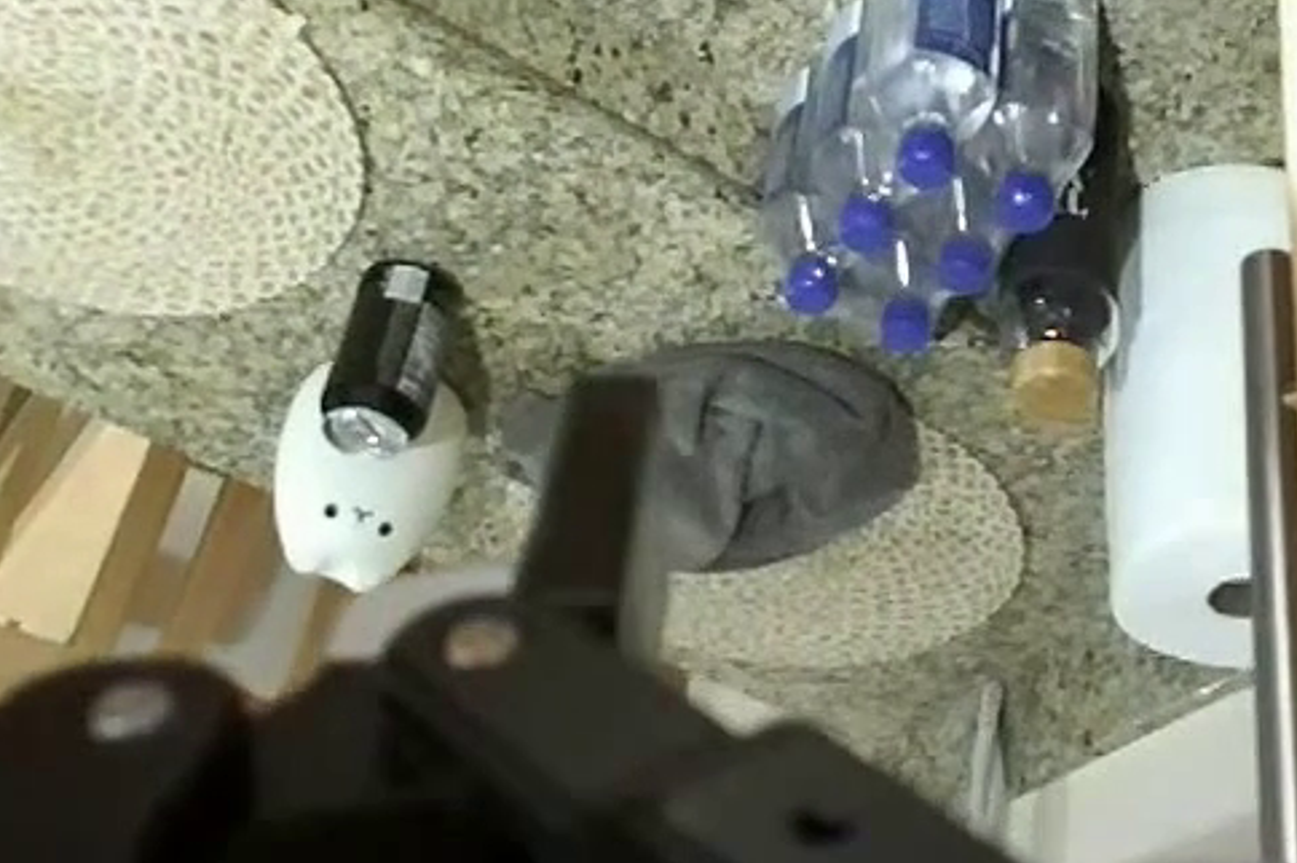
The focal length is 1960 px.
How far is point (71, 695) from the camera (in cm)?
10.5
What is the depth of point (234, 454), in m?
1.42
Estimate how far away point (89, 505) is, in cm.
174.3
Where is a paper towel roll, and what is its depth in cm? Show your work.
Location: (1215, 213)
Opposite edges: (1166, 651), (1210, 168)
Size in pixels = sqrt((1210 - 1166)^2 + (651 - 168)^2) = 485 px
Physical size: about 30.9 cm
Depth = focal length * physical size / size in pixels = 1960 * 30.9 / 485 = 124.9 cm
